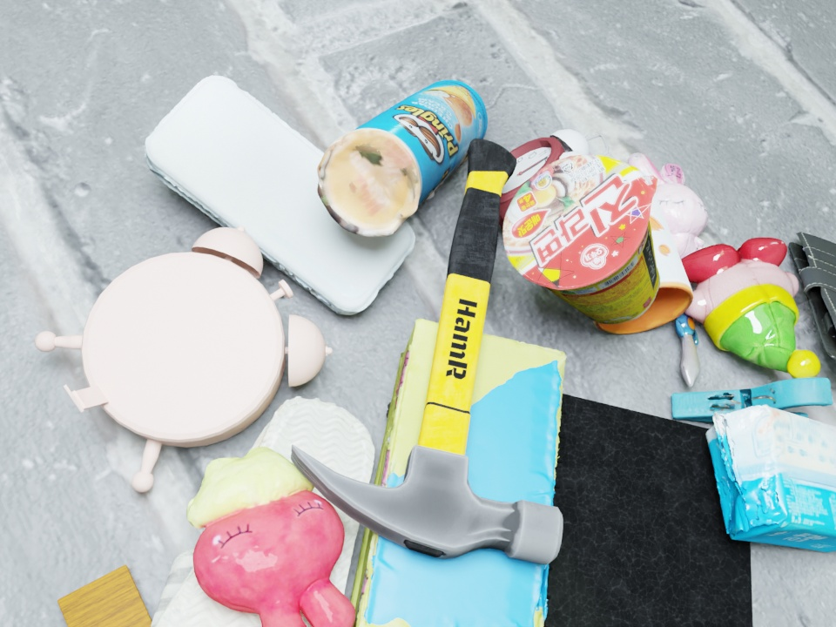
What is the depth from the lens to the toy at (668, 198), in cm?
73.4
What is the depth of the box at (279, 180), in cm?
61.8
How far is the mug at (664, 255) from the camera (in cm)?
67.1
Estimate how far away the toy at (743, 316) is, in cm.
66.5
